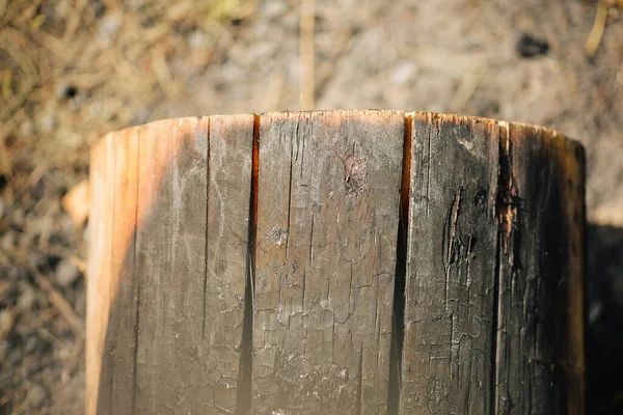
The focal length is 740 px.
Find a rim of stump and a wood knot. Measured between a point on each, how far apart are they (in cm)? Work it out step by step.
Rim of stump: pixel (406, 113), depth ≈ 40.0 cm
Wood knot: pixel (354, 173), depth ≈ 39.9 cm
Offset in the image plane ≈ 4.3 cm
Depth offset = 40.0 − 39.9 = 0.1 cm
Straight-line distance = √(offset in the image plane² + depth offset²) = √(4.3² + 0.1²) = 4.3 cm
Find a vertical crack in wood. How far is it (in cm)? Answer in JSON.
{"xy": [400, 274], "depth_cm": 40.2}
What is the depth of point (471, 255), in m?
0.41
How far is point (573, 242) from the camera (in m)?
0.45
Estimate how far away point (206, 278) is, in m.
0.42
